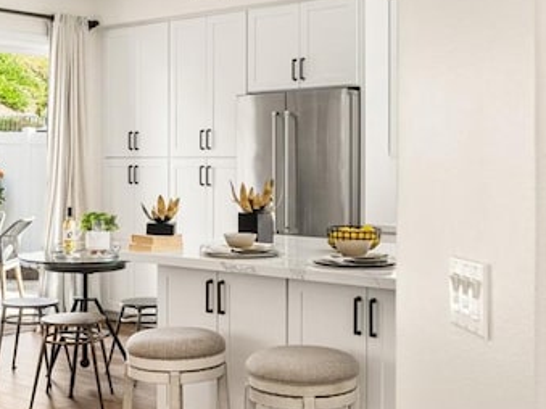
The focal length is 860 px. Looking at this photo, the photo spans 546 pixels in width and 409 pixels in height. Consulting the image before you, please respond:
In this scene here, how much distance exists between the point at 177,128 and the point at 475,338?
5.34 metres

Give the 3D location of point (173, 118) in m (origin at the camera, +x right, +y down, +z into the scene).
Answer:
(-0.78, -0.68, 6.66)

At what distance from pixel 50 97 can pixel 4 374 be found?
239cm

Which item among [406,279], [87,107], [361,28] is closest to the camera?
[406,279]

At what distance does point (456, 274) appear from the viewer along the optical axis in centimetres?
154

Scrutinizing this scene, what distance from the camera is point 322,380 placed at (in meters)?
2.98

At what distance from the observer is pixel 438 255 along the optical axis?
165 cm

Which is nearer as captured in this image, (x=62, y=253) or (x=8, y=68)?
(x=62, y=253)

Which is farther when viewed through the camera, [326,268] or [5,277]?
[5,277]

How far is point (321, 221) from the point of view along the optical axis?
5759 mm

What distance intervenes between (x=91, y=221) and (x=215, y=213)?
1.43 metres

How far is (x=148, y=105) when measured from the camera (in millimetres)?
6809

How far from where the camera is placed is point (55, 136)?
669cm

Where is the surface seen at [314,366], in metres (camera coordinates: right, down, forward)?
(0.14, 0.55, 2.99)

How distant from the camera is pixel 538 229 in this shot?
4.08 feet

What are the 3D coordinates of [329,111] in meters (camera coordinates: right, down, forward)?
(0.37, -0.61, 5.66)

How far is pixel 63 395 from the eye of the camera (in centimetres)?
476

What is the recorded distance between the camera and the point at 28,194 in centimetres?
678

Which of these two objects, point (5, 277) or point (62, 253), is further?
point (5, 277)

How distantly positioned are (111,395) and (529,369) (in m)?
3.83

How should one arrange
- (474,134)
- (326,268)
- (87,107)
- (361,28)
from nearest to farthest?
(474,134)
(326,268)
(361,28)
(87,107)

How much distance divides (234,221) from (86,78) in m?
1.83

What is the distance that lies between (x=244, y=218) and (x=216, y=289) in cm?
36
